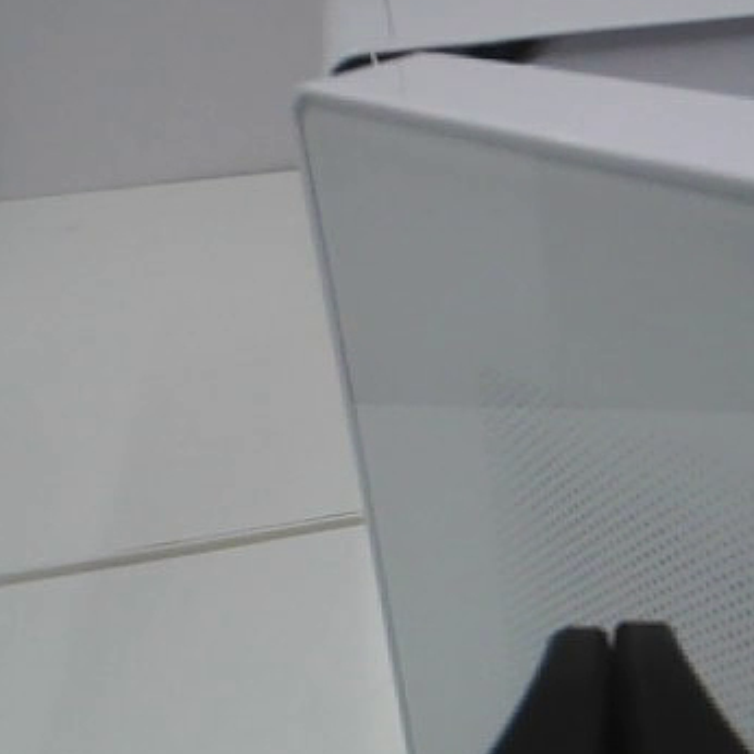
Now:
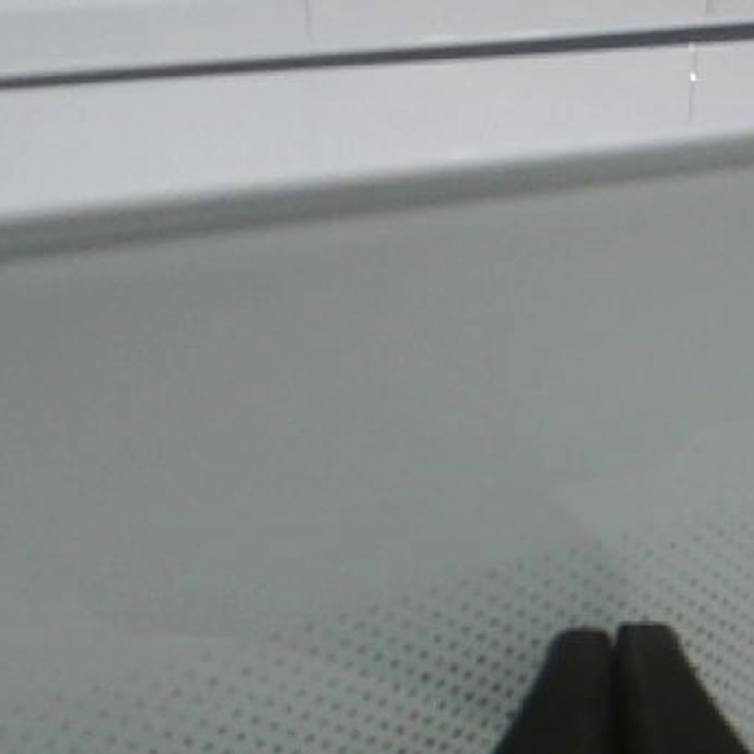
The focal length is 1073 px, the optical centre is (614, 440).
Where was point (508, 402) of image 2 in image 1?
out of view
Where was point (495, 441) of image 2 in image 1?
out of view
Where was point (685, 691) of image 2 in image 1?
on the gripper
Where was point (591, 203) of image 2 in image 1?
out of view
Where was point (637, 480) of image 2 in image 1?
out of view
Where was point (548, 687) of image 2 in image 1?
on the gripper
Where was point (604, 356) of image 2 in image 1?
out of view
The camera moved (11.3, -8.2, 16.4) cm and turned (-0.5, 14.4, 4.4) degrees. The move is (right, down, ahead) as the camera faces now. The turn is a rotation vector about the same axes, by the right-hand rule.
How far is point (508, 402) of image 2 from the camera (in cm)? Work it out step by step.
Match in image 1: out of view, so can't triangulate
Depth ~ 10.8 cm
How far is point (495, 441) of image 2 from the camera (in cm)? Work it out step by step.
Match in image 1: out of view, so can't triangulate
Depth ~ 10.9 cm
